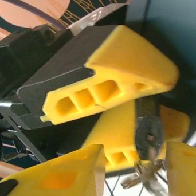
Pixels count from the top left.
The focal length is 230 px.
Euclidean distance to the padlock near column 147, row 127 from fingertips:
13 millimetres
